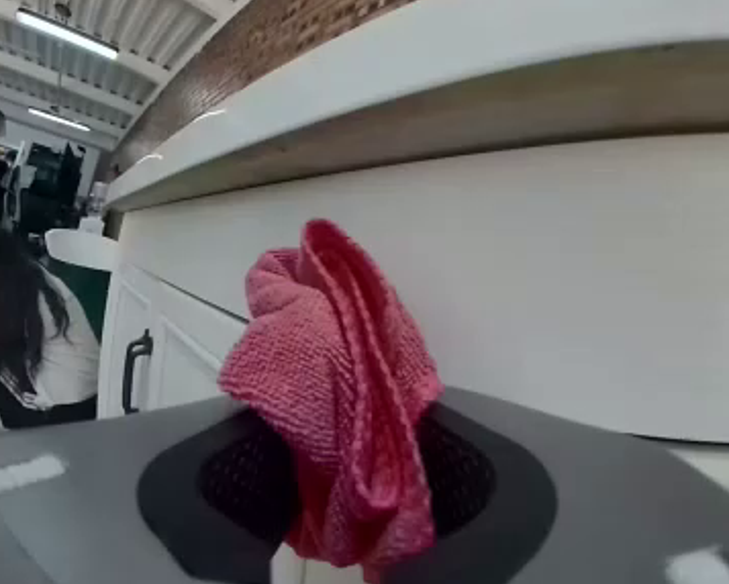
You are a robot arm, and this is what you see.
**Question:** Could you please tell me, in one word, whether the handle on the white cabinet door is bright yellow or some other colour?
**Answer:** Black

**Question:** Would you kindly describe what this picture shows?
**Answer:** A gripper is holding a crumpled pinkish-red cloth in front of white cabinets under a pale countertop, with a brick wall, ceiling lights and a person with long dark hair in the background.

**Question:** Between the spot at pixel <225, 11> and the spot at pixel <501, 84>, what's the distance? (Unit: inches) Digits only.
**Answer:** 127.0

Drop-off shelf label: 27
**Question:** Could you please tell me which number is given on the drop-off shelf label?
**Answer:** The drop-off shelf label gives the number 27.

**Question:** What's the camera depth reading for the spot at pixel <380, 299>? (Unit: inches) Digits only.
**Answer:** 3.4

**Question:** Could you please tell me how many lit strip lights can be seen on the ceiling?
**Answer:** Two lights

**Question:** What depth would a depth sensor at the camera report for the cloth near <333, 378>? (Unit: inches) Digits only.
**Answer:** 3.0

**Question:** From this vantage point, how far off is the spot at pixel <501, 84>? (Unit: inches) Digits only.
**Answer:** 2.8

